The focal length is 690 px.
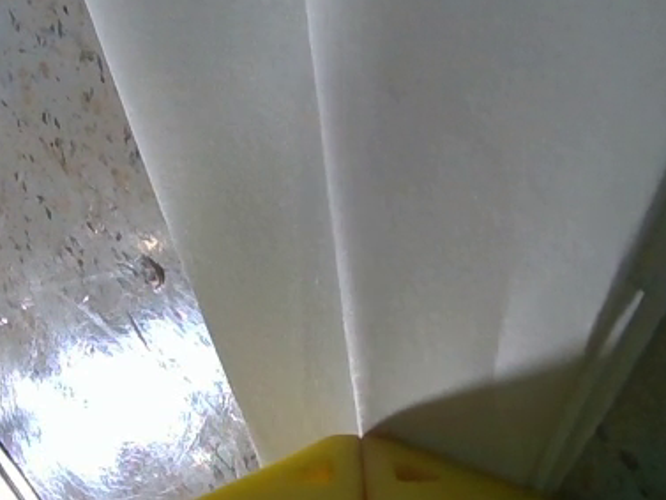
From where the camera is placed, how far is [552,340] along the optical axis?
0.067 m

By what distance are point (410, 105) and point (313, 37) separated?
15 mm

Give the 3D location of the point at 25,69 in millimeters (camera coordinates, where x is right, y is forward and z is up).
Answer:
(-57, 129, 34)

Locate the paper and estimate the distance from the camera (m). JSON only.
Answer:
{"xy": [499, 50], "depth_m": 0.061}

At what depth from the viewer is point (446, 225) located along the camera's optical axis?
0.072 m

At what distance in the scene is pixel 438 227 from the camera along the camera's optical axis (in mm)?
72

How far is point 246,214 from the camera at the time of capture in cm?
9.6

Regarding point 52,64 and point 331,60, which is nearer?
point 331,60

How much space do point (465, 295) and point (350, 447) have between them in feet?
0.089

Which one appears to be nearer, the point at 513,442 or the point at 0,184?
the point at 513,442

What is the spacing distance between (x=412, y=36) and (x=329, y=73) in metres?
0.012

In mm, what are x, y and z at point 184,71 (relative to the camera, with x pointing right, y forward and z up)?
(-20, 94, 25)

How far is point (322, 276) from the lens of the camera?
0.293 feet

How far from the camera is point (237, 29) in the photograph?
0.277 feet

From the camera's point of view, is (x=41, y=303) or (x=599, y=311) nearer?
(x=599, y=311)

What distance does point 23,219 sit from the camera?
0.152 meters

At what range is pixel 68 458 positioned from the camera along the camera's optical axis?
0.183 meters

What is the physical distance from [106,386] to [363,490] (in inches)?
3.52
